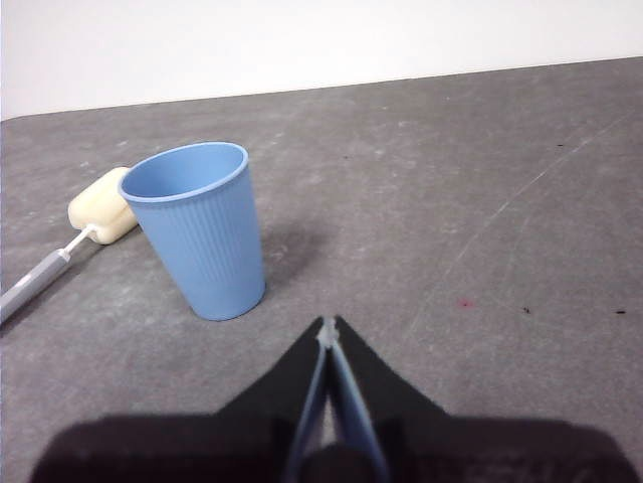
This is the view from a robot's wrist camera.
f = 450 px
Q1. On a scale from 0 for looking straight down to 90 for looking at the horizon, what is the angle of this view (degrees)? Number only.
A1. 56

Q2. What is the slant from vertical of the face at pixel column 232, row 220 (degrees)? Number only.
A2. 8

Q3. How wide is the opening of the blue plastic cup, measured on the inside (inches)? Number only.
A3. 3.0

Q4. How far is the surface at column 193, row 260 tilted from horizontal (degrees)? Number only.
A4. 82

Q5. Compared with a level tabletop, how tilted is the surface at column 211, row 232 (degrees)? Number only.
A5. 82

